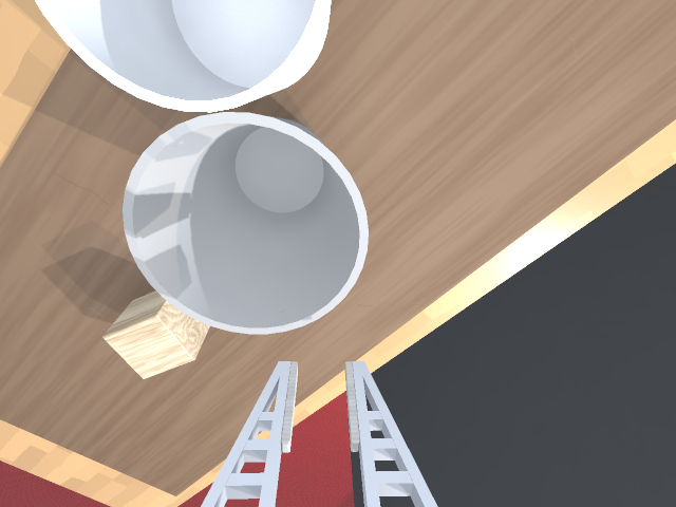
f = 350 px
Relative to where the gripper currently aims, the cup at pixel 245,222 lies 4.1 cm to the left and 2.5 cm up.
The left/right displacement of the block relative to the tool tip is 9.9 cm to the left.
The side-to-side move that centers the gripper on the spot at pixel 167,147 is 4.5 cm to the left.
The axial distance from the jaws to the cup at pixel 245,222 is 8.3 cm.
Centering the claw on the spot at pixel 95,428 means moving it 19.6 cm to the left and 17.0 cm down.
In the eye-in-hand camera, the up/down gap between the gripper's aim and the spot at pixel 167,147 is 7.4 cm up.
The left-right offset of the spot at pixel 32,12 with respect to the end effector is 13.6 cm to the left.
